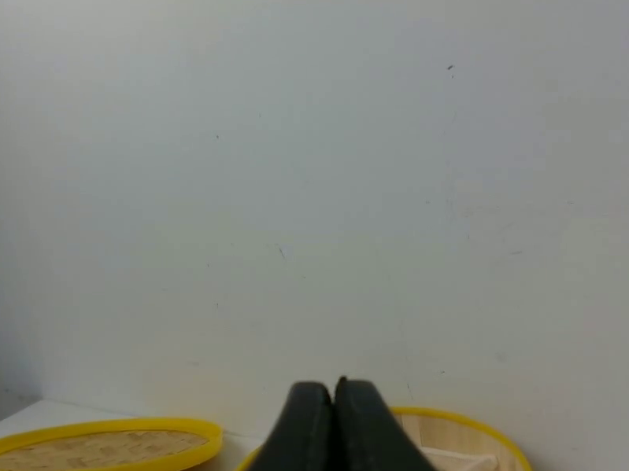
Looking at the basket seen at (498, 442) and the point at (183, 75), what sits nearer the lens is the basket seen at (498, 442).
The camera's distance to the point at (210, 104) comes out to 73 cm.
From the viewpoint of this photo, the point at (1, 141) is 92 cm away.
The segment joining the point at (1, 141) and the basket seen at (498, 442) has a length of 70 cm.
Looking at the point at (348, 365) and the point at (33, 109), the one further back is the point at (33, 109).
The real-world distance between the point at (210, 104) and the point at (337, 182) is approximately 16 cm.
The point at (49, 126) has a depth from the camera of 86 cm.
